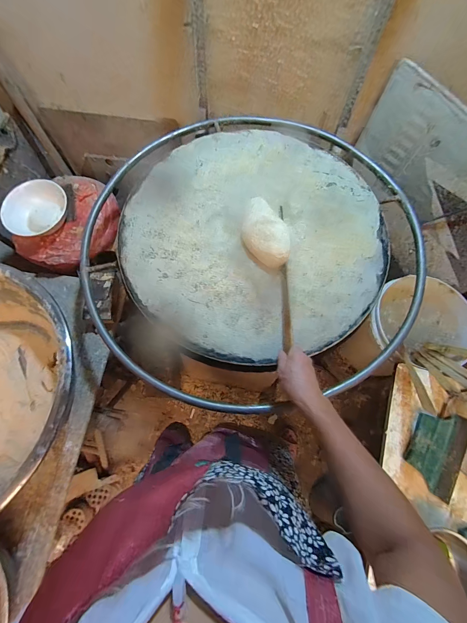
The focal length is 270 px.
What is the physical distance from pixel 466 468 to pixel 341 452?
1.642 ft

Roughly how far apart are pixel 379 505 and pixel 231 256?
506 millimetres

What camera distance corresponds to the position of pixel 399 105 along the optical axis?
2.516 ft

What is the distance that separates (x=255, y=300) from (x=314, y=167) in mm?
411

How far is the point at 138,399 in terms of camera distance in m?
1.31

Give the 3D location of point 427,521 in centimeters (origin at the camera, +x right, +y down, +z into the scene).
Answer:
(44.1, 47.6, 61.1)

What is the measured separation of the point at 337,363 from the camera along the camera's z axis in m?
1.06

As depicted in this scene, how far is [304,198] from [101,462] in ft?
4.29

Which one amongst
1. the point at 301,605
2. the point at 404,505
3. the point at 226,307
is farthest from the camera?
the point at 226,307

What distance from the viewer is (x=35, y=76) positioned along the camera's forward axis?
0.89 m

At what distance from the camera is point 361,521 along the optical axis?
0.35 metres

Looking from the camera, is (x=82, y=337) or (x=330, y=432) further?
(x=82, y=337)

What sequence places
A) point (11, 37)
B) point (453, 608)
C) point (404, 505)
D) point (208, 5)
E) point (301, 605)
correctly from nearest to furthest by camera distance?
point (301, 605)
point (453, 608)
point (404, 505)
point (208, 5)
point (11, 37)

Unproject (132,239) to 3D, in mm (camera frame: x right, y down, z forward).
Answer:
(-240, -171, 639)

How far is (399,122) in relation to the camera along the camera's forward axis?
2.591 ft

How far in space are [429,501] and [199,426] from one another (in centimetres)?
92.9

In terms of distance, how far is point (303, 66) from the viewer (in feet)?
2.50

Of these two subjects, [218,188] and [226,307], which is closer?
[226,307]

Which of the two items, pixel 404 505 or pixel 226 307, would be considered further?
pixel 226 307

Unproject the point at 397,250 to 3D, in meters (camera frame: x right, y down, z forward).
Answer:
(0.596, -0.222, 0.981)

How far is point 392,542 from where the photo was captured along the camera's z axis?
1.049 feet

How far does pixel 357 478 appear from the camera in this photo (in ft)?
1.21

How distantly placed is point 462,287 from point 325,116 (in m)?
0.70
